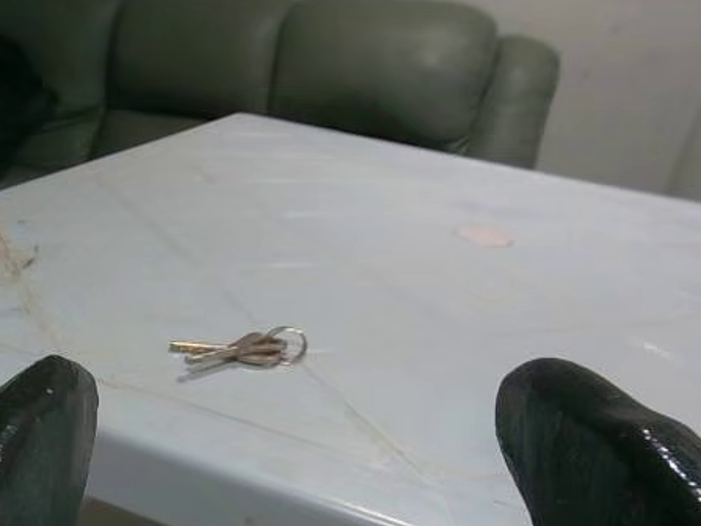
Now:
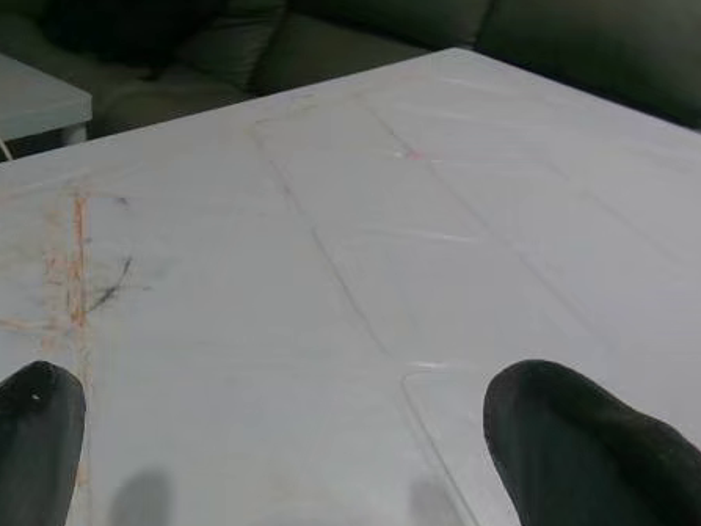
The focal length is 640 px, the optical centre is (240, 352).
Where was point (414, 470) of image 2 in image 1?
[219, 305]
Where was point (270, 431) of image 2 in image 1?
[139, 301]
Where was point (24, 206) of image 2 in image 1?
out of view
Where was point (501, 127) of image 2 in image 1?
[270, 157]
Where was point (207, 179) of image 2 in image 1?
[73, 205]
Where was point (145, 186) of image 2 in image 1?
[32, 213]
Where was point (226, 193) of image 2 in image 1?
[87, 210]
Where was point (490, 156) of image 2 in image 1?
[262, 173]
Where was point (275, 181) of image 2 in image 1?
[118, 201]
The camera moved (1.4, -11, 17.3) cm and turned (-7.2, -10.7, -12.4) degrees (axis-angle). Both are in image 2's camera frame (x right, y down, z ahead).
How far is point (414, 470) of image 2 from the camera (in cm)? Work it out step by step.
Match in image 1: (219, 305)
Lens distortion: small
Without the rotation = (219, 305) rotated by (7.2, 10.7, 12.4) degrees = (359, 232)
Disparity in y = 232 - 470 = -238 px
Pixels from centre = 232 - 352 = -120 px
Depth = (focal length * move down - pixels from centre * move ahead) / disparity = (640 * (-11) - (-120) * 17.3) / (-238) = (-7040 - (-2076)) / (-238) = -4964 / (-238) = 20.9 cm
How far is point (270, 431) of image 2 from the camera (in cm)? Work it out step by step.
Match in image 1: (139, 301)
Lens distortion: small
Without the rotation = (139, 301) rotated by (7.2, 10.7, 12.4) degrees = (280, 212)
Disparity in y = 212 - 431 = -219 px
Pixels from centre = 212 - 352 = -140 px
Depth = (focal length * move down - pixels from centre * move ahead) / disparity = (640 * (-11) - (-140) * 17.3) / (-219) = (-7040 - (-2422)) / (-219) = -4618 / (-219) = 21.1 cm
